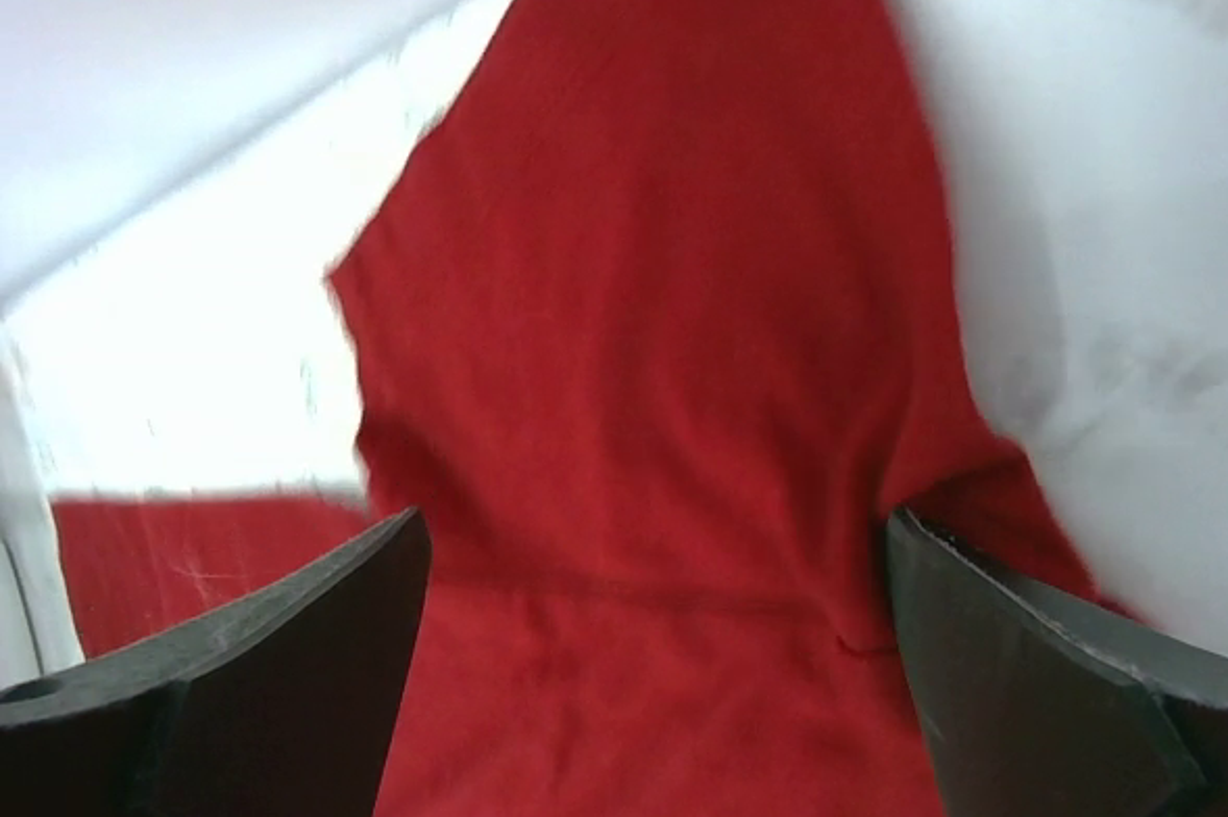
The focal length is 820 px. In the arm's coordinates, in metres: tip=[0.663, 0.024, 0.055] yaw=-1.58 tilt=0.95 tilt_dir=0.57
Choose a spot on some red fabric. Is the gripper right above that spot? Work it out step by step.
Red fabric: at (647, 294)
Spot straight below the gripper: (733, 507)
Error right in the image ≈ -0.021 m
Error up in the image ≈ 0.045 m
Image right, in the arm's axes = (cos(yaw), sin(yaw)) = (cos(-1.58), sin(-1.58)) = (-0.009, -1.000)
Image up, in the arm's axes = (-sin(yaw), cos(yaw)) = (1.000, -0.009)
Move = error right × image right + error up × image up = -0.021 × (-0.009, -1.000) + 0.045 × (1.000, -0.009) = (0.045, 0.021) m
New position = tip + move = (0.663, 0.024) + (0.045, 0.021) = (0.708, 0.045) m
Distance to move = √(0.045² + 0.021²) = 0.050 m
Lined up (within 0.02 m)? 0.050 ≥ 0.02, so no
